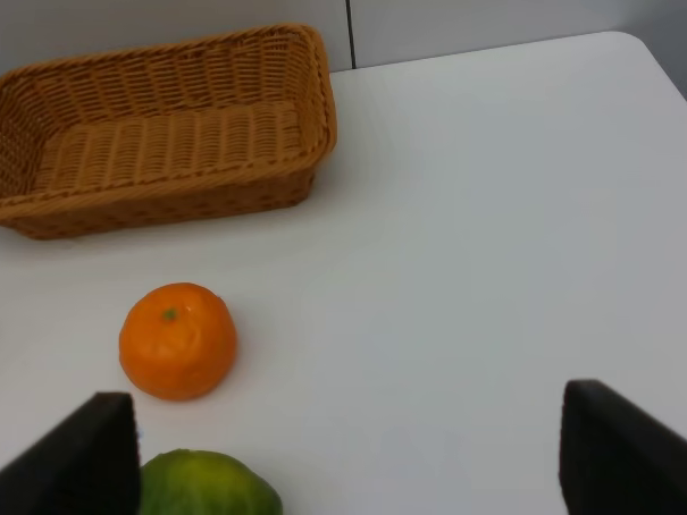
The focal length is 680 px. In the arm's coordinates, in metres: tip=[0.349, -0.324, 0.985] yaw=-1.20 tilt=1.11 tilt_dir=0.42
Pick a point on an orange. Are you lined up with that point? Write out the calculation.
Orange: pixel (177, 342)
Where the gripper would land if it went straight down: below the picture
Gap right in the picture: about -0.113 m
Gap up in the picture: about 0.170 m
Picture right, in the arm's axes = (cos(yaw), sin(yaw)) = (cos(-1.20), sin(-1.20)) = (0.362, -0.932)
Picture up, in the arm's axes = (-sin(yaw), cos(yaw)) = (0.932, 0.362)
Move = gap right * picture right + gap up * picture up = -0.113 * (0.362, -0.932) + 0.170 * (0.932, 0.362) = (0.118, 0.167) m
Goal = tip + move = (0.349, -0.324) + (0.118, 0.167) = (0.467, -0.157) m
Distance to move = sqrt(0.118^2 + 0.167^2) = 0.204 m
Lined up (within 0.02 m)? 0.204 >= 0.02, so no
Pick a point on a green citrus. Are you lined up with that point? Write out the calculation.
Green citrus: pixel (208, 483)
Where the gripper would land if it went straight down: below the picture
Gap right in the picture: about -0.078 m
Gap up in the picture: about 0.074 m
Picture right, in the arm's axes = (cos(yaw), sin(yaw)) = (cos(-1.20), sin(-1.20)) = (0.362, -0.932)
Picture up, in the arm's axes = (-sin(yaw), cos(yaw)) = (0.932, 0.362)
Move = gap right * picture right + gap up * picture up = -0.078 * (0.362, -0.932) + 0.074 * (0.932, 0.362) = (0.041, 0.099) m
Goal = tip + move = (0.349, -0.324) + (0.041, 0.099) = (0.390, -0.225) m
Distance to move = sqrt(0.041^2 + 0.099^2) = 0.107 m
Lined up (within 0.02 m)? 0.107 >= 0.02, so no
